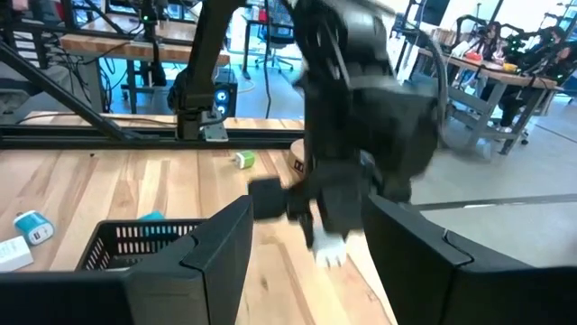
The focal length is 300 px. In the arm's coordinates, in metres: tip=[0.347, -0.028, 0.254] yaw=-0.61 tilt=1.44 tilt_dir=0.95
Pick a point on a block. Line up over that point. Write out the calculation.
Block: at (329, 250)
Going straight down, the gripper lands: below the image
Gap right in the image ≈ 0.061 m
Gap up in the image ≈ 0.172 m
Image right, in the arm's axes = (cos(yaw), sin(yaw)) = (cos(-0.61), sin(-0.61)) = (0.820, -0.573)
Image up, in the arm's axes = (-sin(yaw), cos(yaw)) = (0.573, 0.820)
Move = gap right * image right + gap up * image up = 0.061 * (0.820, -0.573) + 0.172 * (0.573, 0.820) = (0.149, 0.106) m
New position = tip + move = (0.347, -0.028) + (0.149, 0.106) = (0.496, 0.078) m
Length of the move = sqrt(0.149^2 + 0.106^2) = 0.183 m
Lined up before the move (within 0.02 m)? 0.183 >= 0.02, so no
